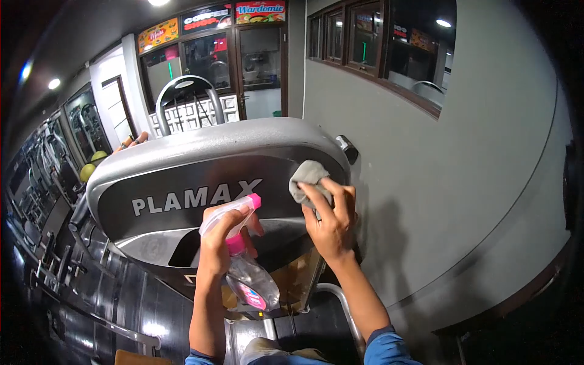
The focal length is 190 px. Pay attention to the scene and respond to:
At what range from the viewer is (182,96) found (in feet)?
4.390

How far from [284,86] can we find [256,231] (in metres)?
2.395

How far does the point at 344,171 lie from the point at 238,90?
236.0 centimetres

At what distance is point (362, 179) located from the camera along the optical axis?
110.7 centimetres

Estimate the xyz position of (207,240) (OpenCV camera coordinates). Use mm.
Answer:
(-96, 61, 192)

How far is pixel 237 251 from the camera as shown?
0.233m

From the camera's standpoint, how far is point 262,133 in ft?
0.858

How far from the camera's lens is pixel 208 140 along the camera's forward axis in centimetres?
24.7

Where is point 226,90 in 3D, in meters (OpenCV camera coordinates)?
(-1.102, -1.640, 2.742)

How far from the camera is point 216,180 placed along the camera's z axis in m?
0.286

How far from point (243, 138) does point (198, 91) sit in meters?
1.648

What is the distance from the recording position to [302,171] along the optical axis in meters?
0.271

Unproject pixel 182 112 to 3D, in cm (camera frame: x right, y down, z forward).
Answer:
(-158.4, -108.7, 222.9)

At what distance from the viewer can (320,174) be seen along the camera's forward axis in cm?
27.2

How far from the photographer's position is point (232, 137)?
253mm
